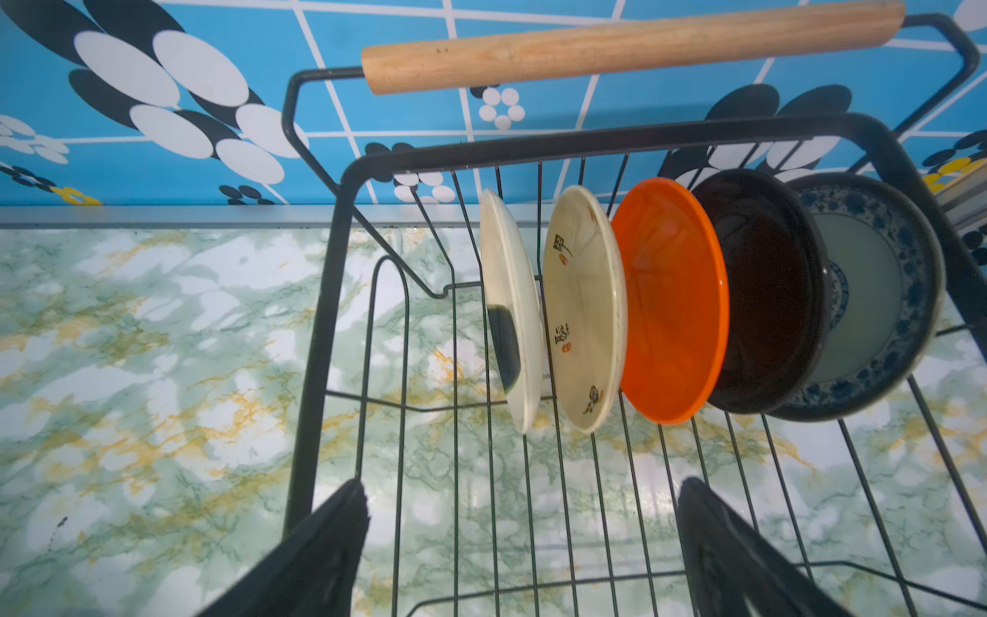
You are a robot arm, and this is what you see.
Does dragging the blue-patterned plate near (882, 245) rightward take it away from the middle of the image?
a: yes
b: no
a
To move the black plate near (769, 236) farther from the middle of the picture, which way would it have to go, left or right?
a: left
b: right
b
